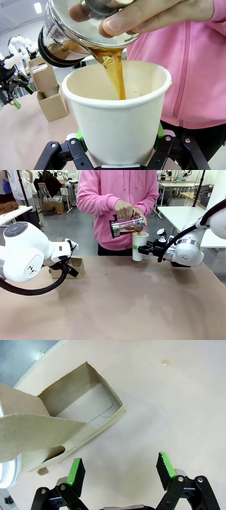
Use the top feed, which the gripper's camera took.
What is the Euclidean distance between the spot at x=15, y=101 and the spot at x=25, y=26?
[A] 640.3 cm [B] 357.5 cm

[A] 640.3 cm

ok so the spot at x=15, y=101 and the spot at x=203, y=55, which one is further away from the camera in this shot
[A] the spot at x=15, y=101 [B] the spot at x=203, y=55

[A] the spot at x=15, y=101

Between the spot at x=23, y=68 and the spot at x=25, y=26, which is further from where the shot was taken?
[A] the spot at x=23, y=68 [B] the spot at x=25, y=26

[B] the spot at x=25, y=26

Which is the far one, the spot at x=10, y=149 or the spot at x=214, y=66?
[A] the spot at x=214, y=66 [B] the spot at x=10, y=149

[B] the spot at x=10, y=149

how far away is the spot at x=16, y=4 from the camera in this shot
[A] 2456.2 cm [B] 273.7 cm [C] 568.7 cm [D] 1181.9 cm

[B] 273.7 cm

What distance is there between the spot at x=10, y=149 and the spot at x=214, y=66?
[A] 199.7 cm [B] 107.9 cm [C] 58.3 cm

[C] 58.3 cm

